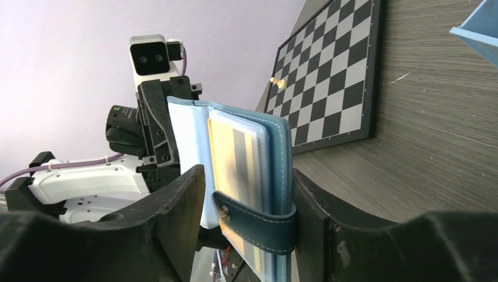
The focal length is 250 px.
By how much, and which way, is the strap off to the side of the gripper? Reply in plain English.
To line the gripper up with the strap, it needs to move 1.1 centimeters to the right.

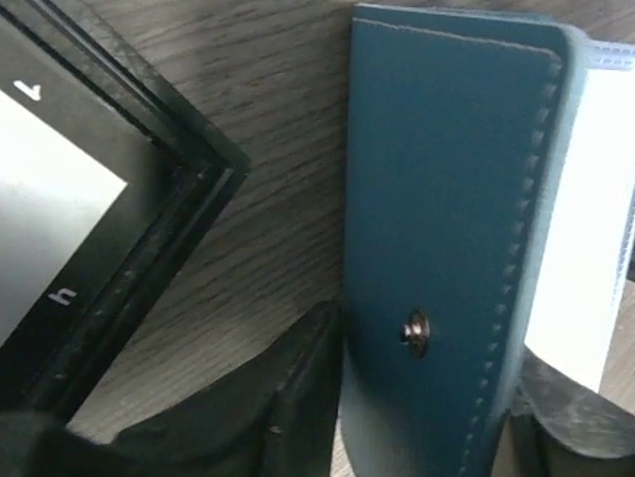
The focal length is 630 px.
By how much, and which way, is the blue wallet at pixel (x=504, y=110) off to the side of the gripper? Reply in plain English.
To line the gripper up with the blue wallet, it needs to move 1.5 centimeters to the right.

